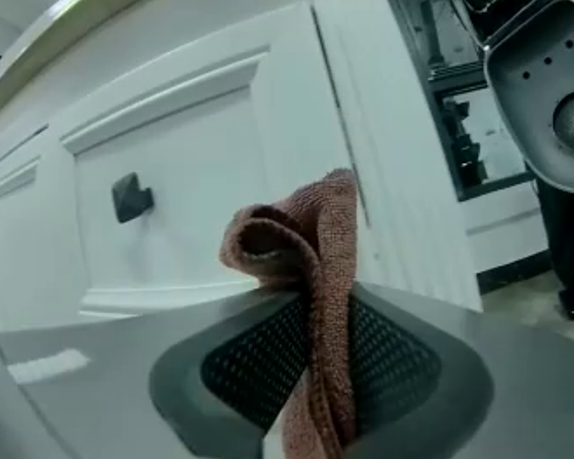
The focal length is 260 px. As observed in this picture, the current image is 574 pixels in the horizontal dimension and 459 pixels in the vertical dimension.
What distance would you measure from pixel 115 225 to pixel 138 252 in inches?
1.28

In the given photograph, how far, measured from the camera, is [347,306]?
10.5 cm

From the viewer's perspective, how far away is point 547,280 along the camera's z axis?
76.5cm

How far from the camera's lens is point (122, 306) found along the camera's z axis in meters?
0.20

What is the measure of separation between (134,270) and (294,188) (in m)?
0.15

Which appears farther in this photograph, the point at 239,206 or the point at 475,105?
the point at 475,105

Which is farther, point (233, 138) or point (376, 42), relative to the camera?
point (233, 138)

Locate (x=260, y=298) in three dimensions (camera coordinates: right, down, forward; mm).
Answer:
(-10, 25, 97)

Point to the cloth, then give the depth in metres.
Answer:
(312, 329), 0.108 metres

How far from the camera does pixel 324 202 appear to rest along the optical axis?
0.342ft

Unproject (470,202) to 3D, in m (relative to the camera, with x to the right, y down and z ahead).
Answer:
(0.775, -0.077, 0.953)

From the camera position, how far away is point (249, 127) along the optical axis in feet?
0.52

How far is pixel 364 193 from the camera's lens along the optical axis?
0.14m

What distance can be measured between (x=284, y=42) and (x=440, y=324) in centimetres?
16.7

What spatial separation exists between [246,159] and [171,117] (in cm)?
7.1

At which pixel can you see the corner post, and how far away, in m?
(373,138), 0.133 m

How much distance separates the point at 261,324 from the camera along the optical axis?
0.08 meters

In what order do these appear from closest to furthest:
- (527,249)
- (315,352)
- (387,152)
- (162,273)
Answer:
1. (315,352)
2. (387,152)
3. (162,273)
4. (527,249)

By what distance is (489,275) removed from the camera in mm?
926

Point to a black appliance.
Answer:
(564, 127)
